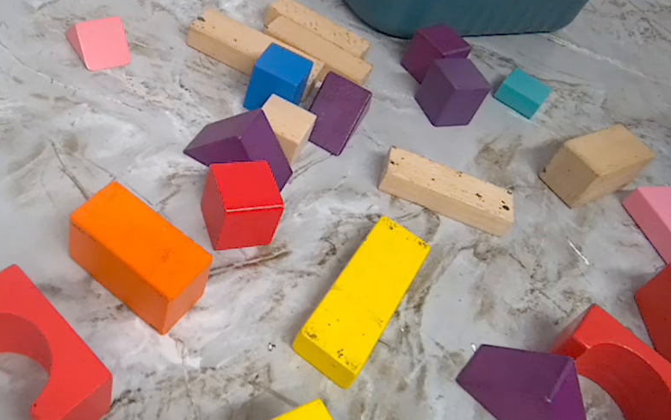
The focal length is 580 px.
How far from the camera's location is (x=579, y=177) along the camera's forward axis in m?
0.381

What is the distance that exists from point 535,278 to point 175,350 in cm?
20.2

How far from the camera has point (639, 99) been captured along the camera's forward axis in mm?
514

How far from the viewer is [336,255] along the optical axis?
297 millimetres

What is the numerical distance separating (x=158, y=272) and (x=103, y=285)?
0.036 metres

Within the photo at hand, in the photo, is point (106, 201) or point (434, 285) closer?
point (106, 201)

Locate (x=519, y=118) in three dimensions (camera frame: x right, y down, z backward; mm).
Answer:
(123, -60, -440)

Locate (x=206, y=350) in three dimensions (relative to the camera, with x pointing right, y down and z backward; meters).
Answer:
(-0.055, 0.055, -0.237)

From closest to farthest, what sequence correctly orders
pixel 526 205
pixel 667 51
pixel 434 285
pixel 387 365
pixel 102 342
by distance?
1. pixel 102 342
2. pixel 387 365
3. pixel 434 285
4. pixel 526 205
5. pixel 667 51

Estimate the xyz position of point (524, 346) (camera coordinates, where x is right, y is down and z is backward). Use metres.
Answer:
(0.087, 0.062, -0.305)

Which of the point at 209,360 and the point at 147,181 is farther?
the point at 147,181

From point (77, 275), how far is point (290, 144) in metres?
0.136

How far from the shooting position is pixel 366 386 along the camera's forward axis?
25.7 cm

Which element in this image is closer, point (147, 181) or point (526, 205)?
point (147, 181)

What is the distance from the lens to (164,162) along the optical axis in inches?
11.57

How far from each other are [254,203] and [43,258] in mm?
96

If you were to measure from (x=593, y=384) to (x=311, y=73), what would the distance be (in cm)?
22.0

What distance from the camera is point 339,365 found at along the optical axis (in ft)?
0.799

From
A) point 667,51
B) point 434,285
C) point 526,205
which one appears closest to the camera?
point 434,285

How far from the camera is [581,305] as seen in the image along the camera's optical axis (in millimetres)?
339

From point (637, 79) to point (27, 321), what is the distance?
0.511 metres

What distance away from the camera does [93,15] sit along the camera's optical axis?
13.66 inches

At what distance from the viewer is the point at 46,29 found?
32.4cm
